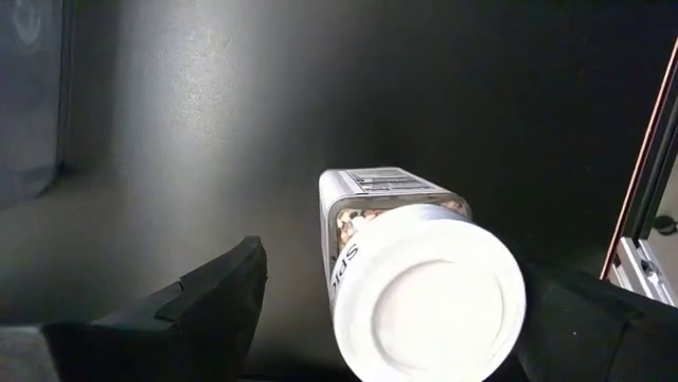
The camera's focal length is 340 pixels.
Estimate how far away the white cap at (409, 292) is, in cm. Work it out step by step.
Physical size ≈ 4.3 cm
Endpoints: (336, 294), (523, 291)
Size in the image = √((523 − 336)² + (294 − 291)²) = 187 px
Distance = focal length × physical size ÷ size in the image = 340 × 4.3 ÷ 187 = 7.8 cm
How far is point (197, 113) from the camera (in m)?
0.16
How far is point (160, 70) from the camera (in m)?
0.15
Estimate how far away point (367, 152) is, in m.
0.17
